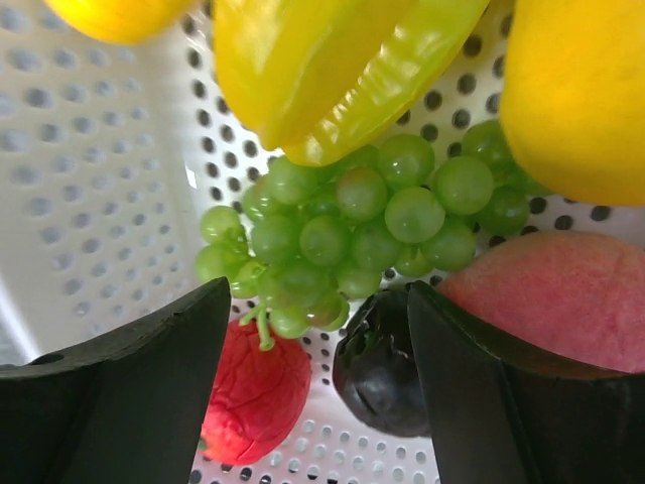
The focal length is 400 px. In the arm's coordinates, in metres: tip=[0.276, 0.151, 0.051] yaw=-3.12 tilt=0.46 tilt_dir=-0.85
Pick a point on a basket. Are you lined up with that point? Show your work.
Basket: at (92, 202)
Going straight down, the gripper lands at: (316, 289)
Offset right in the picture ≈ -0.089 m
Offset up in the picture ≈ 0.028 m
Picture right, in the arm's axes = (cos(yaw), sin(yaw)) = (cos(-3.12), sin(-3.12)) = (-1.000, -0.022)
Picture up, in the arm's axes = (-sin(yaw), cos(yaw)) = (0.022, -1.000)
Move = offset right × picture right + offset up × picture up = -0.089 × (-1.000, -0.022) + 0.028 × (0.022, -1.000) = (0.090, -0.026) m
Target = tip + move = (0.276, 0.151) + (0.090, -0.026) = (0.366, 0.125) m
Distance to move = √(0.090² + (-0.026)²) = 0.094 m
Lined up (within 0.02 m)? 0.094 ≥ 0.02, so no
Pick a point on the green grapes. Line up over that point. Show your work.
Green grapes: at (353, 223)
Going straight down, the gripper lands at: (316, 289)
Offset right in the picture ≈ 0.013 m
Offset up in the picture ≈ 0.027 m
Picture right, in the arm's axes = (cos(yaw), sin(yaw)) = (cos(-3.12), sin(-3.12)) = (-1.000, -0.022)
Picture up, in the arm's axes = (-sin(yaw), cos(yaw)) = (0.022, -1.000)
Move = offset right × picture right + offset up × picture up = 0.013 × (-1.000, -0.022) + 0.027 × (0.022, -1.000) = (-0.012, -0.027) m
Target = tip + move = (0.276, 0.151) + (-0.012, -0.027) = (0.264, 0.124) m
Distance to move = √((-0.012)² + (-0.027)²) = 0.030 m
Lined up before the move (within 0.02 m)? 0.030 ≥ 0.02, so no
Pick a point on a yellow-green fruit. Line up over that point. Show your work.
Yellow-green fruit: at (323, 71)
Going straight down, the gripper lands at: (316, 289)
Offset right in the picture ≈ 0.007 m
Offset up in the picture ≈ 0.078 m
Picture right, in the arm's axes = (cos(yaw), sin(yaw)) = (cos(-3.12), sin(-3.12)) = (-1.000, -0.022)
Picture up, in the arm's axes = (-sin(yaw), cos(yaw)) = (0.022, -1.000)
Move = offset right × picture right + offset up × picture up = 0.007 × (-1.000, -0.022) + 0.078 × (0.022, -1.000) = (-0.005, -0.078) m
Target = tip + move = (0.276, 0.151) + (-0.005, -0.078) = (0.271, 0.073) m
Distance to move = √((-0.005)² + (-0.078)²) = 0.078 m
Lined up before the move (within 0.02 m)? 0.078 ≥ 0.02, so no
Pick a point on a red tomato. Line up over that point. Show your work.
Red tomato: at (257, 394)
Going straight down, the gripper lands at: (316, 289)
Offset right in the picture ≈ -0.027 m
Offset up in the picture ≈ -0.060 m
Picture right, in the arm's axes = (cos(yaw), sin(yaw)) = (cos(-3.12), sin(-3.12)) = (-1.000, -0.022)
Picture up, in the arm's axes = (-sin(yaw), cos(yaw)) = (0.022, -1.000)
Move = offset right × picture right + offset up × picture up = -0.027 × (-1.000, -0.022) + (-0.060) × (0.022, -1.000) = (0.026, 0.061) m
Target = tip + move = (0.276, 0.151) + (0.026, 0.061) = (0.302, 0.212) m
Distance to move = √(0.026² + 0.061²) = 0.066 m
Lined up before the move (within 0.02 m)? 0.066 ≥ 0.02, so no
